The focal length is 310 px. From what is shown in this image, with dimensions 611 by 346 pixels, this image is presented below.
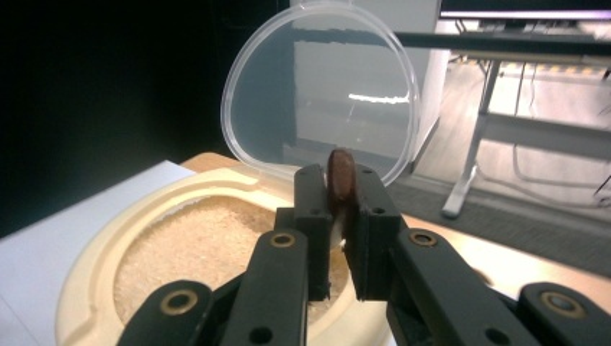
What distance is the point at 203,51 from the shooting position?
4.633 ft

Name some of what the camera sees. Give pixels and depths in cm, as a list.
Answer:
- brown spoon [342,173]: 9.1 cm

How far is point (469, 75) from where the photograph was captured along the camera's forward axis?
3.477m

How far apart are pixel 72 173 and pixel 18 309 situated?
925mm

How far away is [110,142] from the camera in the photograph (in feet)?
3.833

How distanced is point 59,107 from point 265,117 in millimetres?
1080

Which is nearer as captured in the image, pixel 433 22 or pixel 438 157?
pixel 433 22

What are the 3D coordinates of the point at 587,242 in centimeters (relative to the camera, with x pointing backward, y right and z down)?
(-141.2, 128.1, 32.0)

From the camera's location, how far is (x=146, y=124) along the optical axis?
4.176 feet

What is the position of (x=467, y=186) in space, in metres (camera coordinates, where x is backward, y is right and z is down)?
(-1.844, 0.961, 0.084)

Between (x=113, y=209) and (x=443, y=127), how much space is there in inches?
107.08

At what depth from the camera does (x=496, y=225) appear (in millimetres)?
1539

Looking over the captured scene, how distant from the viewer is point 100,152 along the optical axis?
1.147 m

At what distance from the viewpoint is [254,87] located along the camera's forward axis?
0.856 ft

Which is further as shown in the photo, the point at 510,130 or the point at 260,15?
the point at 510,130

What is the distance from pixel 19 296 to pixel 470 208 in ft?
5.863

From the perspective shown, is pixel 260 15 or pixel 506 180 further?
pixel 506 180

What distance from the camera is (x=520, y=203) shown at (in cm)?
168.4
